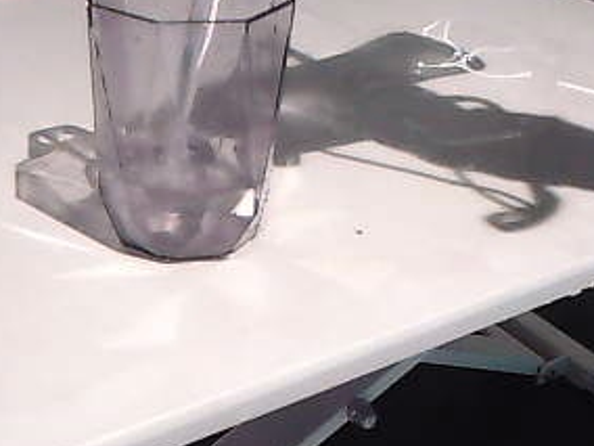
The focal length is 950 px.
Q1. Which one is farther, camera-wise: the point at (x=111, y=30) or the point at (x=436, y=392)?
A1. the point at (x=436, y=392)

Q2. Next: depth of the point at (x=584, y=310) minus depth of the point at (x=249, y=15).
A2. 39.3 cm

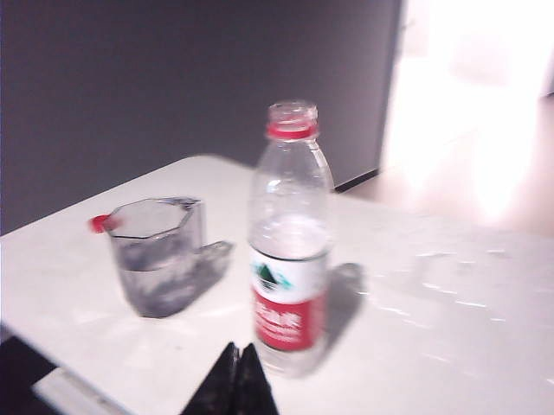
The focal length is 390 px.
Q3. Which one is farther, camera-wise: the point at (x=404, y=294) or the point at (x=149, y=175)?
A3. the point at (x=149, y=175)

Q4. Next: depth of the point at (x=163, y=188) minus depth of the point at (x=506, y=390).
A4. 36.5 cm

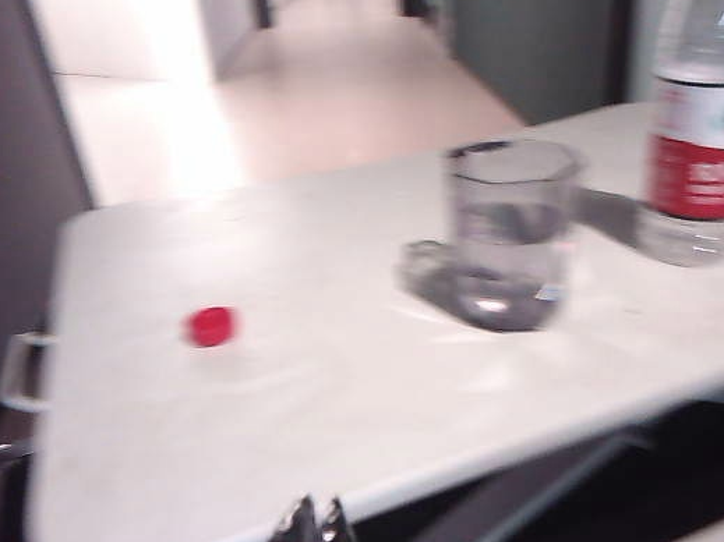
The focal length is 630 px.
Q5. Which one is farther, camera-wise: the point at (x=328, y=322) or the point at (x=483, y=124)?
A5. the point at (x=483, y=124)

Q6. Next: depth of the point at (x=262, y=43) minus depth of the point at (x=115, y=493).
A6. 609.0 cm

